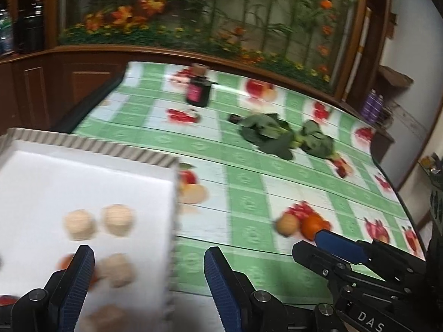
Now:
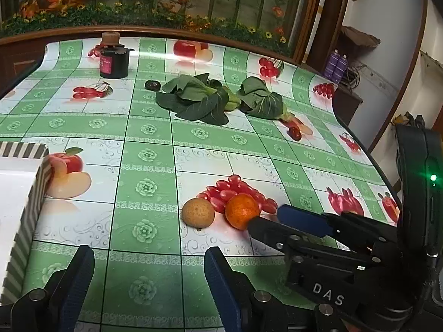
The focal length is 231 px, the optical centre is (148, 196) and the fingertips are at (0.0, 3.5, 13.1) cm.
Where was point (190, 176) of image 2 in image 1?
[275, 198]
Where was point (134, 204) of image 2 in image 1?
[242, 214]
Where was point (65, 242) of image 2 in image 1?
[196, 237]
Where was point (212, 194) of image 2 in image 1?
[291, 213]
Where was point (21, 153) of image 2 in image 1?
[154, 160]
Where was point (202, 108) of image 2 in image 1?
[276, 144]
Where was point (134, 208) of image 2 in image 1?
[242, 217]
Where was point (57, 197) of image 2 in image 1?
[183, 202]
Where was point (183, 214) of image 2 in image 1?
[277, 225]
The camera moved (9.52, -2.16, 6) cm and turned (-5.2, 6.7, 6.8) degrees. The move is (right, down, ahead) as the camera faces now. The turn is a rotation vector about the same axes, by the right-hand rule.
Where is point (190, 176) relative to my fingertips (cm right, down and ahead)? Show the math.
Same point in image 1: (275, 198)
Lens distortion: too large to triangulate
Estimated depth ≈ 24.3 cm
Right of the camera = (x − centre x) × depth ÷ focal length = (190 − 148) × 24.3 ÷ 231 = 4.4 cm
Down from the camera = (y − centre y) × depth ÷ focal length = (176 − 196) × 24.3 ÷ 231 = -2.1 cm
From the fingertips = (right, down, depth) − fingertips = (4.4, -2.1, 24.3) − (0.0, 3.5, 13.1) = (4.4, -5.6, 11.2) cm
Between the fingers? no
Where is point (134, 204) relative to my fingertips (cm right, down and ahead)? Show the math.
Same point in image 1: (242, 214)
Lens distortion: too large to triangulate
Estimated depth ≈ 21.3 cm
Right of the camera = (x − centre x) × depth ÷ focal length = (134 − 148) × 21.3 ÷ 231 = -1.3 cm
Down from the camera = (y − centre y) × depth ÷ focal length = (204 − 196) × 21.3 ÷ 231 = 0.7 cm
From the fingertips = (right, down, depth) − fingertips = (-1.3, 0.7, 21.3) − (0.0, 3.5, 13.1) = (-1.3, -2.8, 8.2) cm
Between the fingers? no
